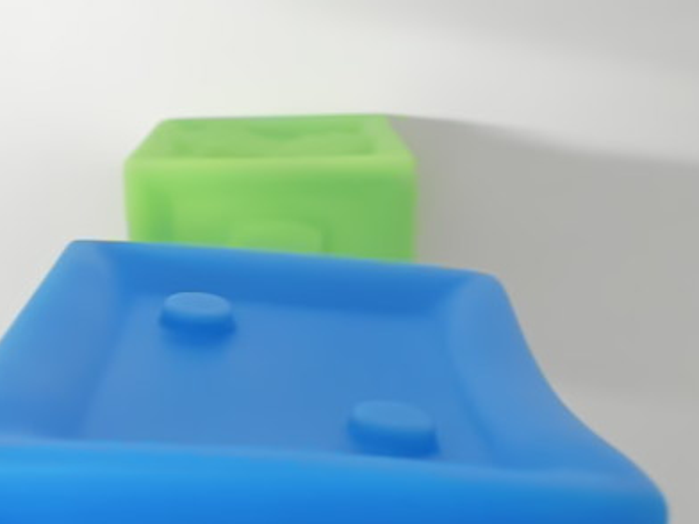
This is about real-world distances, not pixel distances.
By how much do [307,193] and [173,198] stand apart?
25 millimetres

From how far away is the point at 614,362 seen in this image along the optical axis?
0.232 meters

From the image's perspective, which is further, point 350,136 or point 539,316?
point 539,316

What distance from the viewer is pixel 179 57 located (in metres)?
0.204

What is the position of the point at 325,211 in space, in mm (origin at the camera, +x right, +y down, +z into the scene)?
(-4, -9, 167)

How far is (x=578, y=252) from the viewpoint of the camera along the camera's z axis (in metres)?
0.223

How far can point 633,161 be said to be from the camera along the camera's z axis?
217 millimetres

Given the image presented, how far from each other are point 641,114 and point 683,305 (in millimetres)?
49

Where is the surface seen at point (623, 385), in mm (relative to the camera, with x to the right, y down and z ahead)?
(69, 31, 234)

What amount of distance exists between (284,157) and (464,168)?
0.209 ft

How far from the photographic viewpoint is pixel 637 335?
9.06 inches

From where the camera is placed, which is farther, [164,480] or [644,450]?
[644,450]

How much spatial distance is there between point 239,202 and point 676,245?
115 mm

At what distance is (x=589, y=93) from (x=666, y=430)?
90 mm

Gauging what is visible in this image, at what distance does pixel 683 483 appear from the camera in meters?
0.243

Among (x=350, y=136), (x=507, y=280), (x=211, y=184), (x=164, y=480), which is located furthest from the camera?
(x=507, y=280)

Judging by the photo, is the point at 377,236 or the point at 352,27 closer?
the point at 377,236

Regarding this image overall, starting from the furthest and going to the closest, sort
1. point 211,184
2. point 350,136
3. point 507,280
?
point 507,280 > point 350,136 > point 211,184

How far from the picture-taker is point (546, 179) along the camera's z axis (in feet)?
0.713

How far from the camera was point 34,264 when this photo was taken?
0.707 ft

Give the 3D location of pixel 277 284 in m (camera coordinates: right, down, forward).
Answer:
(-0.008, 0.003, 0.102)

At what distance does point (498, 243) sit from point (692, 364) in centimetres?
5.9

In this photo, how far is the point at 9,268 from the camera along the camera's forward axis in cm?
21.6
